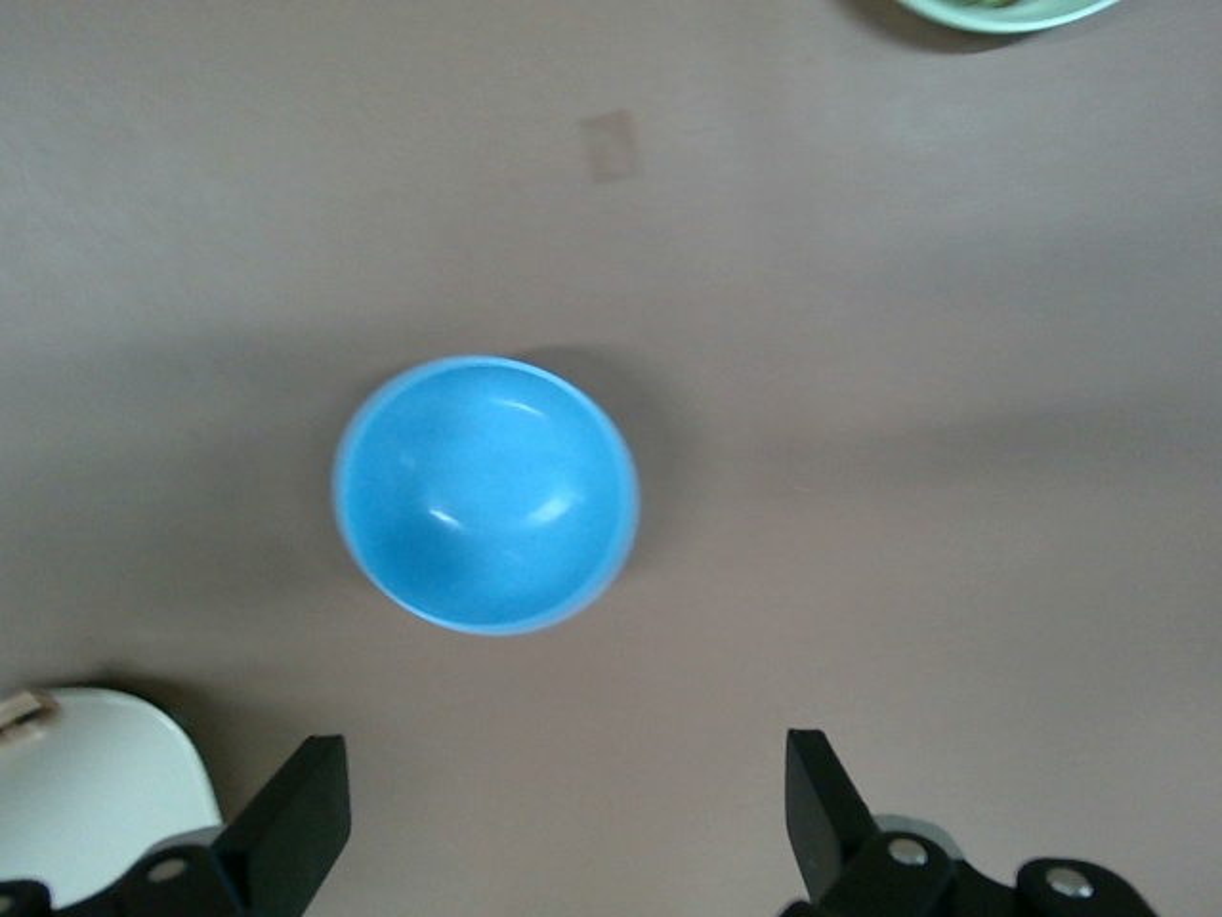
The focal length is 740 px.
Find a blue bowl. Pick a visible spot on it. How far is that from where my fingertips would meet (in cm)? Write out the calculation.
Where the fingertips would meet: at (570, 746), depth ≈ 16.4 cm
Blue bowl: at (485, 482), depth ≈ 38.4 cm
Forward = object depth − fingertip depth = 38.4 − 16.4 = 22.0 cm
Right of the fingertips ≈ -5.8 cm
Down from the fingertips ≈ -5.4 cm
Distance = √(forward² + right² + down²) = √(22.0² + (-5.8)² + (-5.4)²) = 23.4 cm
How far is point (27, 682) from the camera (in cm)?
41.7
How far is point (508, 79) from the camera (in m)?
0.339
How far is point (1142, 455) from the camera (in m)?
0.411
